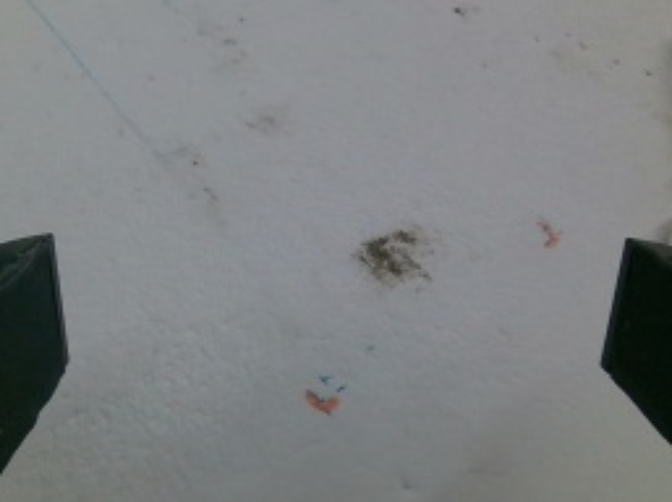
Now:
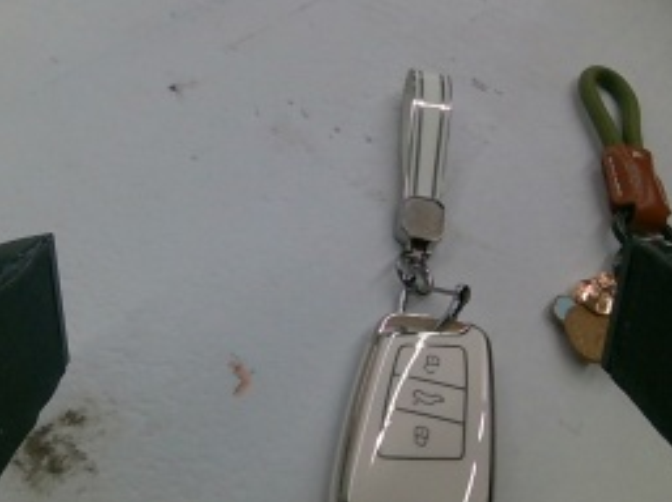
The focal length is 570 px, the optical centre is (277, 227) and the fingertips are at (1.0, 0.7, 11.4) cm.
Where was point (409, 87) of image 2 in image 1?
out of view
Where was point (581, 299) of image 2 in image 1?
out of view
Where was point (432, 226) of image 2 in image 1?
out of view
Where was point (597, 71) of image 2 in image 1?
out of view
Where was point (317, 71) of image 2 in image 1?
[591, 14]
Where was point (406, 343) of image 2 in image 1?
out of view
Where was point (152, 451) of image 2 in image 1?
[477, 274]
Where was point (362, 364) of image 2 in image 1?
out of view
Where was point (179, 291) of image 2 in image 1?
[484, 161]
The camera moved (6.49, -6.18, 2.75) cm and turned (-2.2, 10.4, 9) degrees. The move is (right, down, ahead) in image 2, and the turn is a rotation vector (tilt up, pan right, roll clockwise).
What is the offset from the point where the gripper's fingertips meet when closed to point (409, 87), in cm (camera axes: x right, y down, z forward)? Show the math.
Match in image 1: out of view, so can't triangulate
Depth ≈ 24.4 cm
Right of the camera = (x - centre x) × depth / focal length = (409 - 277) × 24.4 / 570 = 5.7 cm
Down from the camera = (y - centre y) × depth / focal length = (87 - 227) × 24.4 / 570 = -6.0 cm
Offset = (right, down, depth) - fingertips = (5.7, -6.0, 24.4) - (1.0, 0.7, 11.4) = (4.7, -6.7, 13.0) cm
Would the fingertips close on that exact spot? no
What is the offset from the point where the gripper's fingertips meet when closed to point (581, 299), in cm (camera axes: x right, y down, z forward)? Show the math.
Match in image 1: out of view, so can't triangulate
Depth ≈ 19.5 cm
Right of the camera = (x - centre x) × depth / focal length = (581 - 277) × 19.5 / 570 = 10.4 cm
Down from the camera = (y - centre y) × depth / focal length = (299 - 227) × 19.5 / 570 = 2.5 cm
Offset = (right, down, depth) - fingertips = (10.4, 2.5, 19.5) - (1.0, 0.7, 11.4) = (9.4, 1.8, 8.1) cm
Would the fingertips close on that exact spot? no
